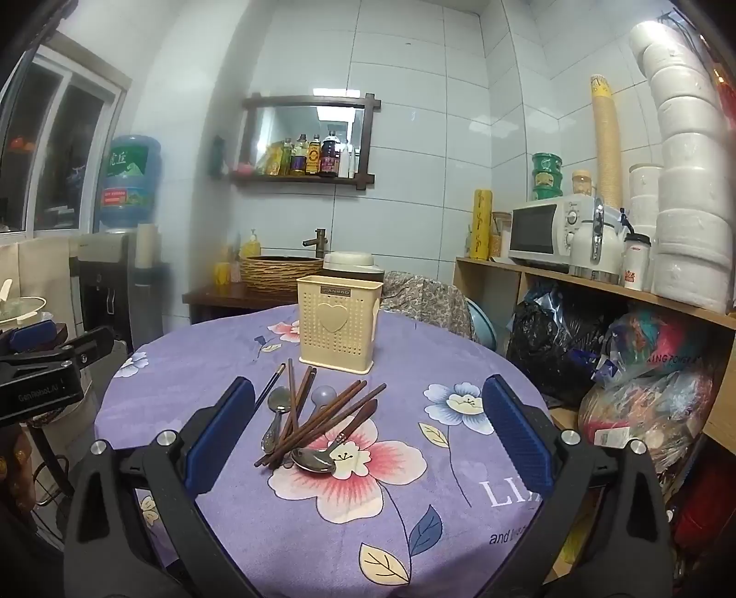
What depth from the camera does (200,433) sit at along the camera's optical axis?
0.222ft

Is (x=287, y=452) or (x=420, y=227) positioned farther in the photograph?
(x=420, y=227)

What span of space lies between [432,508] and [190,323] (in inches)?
47.63

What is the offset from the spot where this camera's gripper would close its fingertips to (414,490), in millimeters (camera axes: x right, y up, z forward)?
(44, -152, 99)

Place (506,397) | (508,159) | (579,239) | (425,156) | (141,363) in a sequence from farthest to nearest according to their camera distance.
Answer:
(425,156) > (508,159) > (579,239) > (141,363) > (506,397)

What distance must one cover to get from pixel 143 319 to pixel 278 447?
1051 mm

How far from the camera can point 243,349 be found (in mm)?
521

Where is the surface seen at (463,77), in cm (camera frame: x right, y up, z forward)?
(60.7, 140.2, 131.6)

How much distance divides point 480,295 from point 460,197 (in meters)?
0.576

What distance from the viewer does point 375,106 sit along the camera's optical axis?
1.303m

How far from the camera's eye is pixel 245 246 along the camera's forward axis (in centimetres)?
134.9

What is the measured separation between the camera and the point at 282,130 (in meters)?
1.323

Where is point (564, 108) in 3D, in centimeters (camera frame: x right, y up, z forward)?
(104.6, 100.9, 97.3)

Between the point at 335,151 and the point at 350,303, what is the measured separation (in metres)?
1.107

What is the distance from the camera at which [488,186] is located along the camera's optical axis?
1.468 metres

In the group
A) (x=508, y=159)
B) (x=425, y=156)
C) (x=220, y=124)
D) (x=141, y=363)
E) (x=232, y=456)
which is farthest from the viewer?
(x=425, y=156)

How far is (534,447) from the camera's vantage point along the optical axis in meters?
0.063

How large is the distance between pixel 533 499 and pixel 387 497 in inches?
5.99

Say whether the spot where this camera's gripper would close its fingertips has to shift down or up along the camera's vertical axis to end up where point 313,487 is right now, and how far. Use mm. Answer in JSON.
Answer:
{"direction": "down", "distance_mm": 146}

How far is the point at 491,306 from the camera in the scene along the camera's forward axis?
1450 millimetres

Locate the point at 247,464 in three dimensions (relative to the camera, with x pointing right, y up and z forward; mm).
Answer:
(-126, -174, 238)

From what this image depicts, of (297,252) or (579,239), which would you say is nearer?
(579,239)

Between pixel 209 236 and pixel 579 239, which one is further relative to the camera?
pixel 209 236

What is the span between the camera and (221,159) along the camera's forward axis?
1073mm

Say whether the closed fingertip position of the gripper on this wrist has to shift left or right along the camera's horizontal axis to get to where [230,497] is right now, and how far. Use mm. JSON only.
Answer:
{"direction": "left", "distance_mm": 128}

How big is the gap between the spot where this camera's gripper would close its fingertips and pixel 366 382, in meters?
0.334

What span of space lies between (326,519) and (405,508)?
0.237 ft
